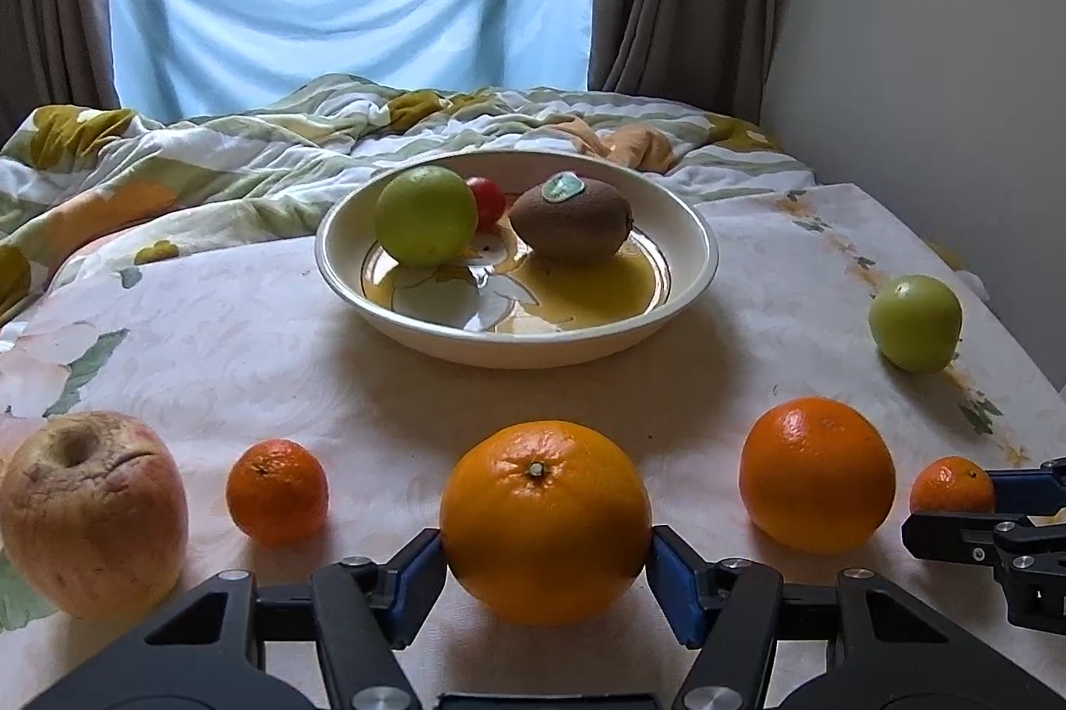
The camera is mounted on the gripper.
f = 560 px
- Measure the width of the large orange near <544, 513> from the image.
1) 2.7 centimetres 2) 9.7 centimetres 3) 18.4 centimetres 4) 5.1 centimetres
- 4
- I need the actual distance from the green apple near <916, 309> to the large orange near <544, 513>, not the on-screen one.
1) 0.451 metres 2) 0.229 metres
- 2
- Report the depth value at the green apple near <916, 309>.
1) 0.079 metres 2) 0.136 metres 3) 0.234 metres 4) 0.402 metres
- 3
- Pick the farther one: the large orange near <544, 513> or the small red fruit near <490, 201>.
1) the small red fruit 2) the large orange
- 1
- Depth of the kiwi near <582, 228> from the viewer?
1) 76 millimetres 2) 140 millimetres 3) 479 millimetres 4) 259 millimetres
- 4
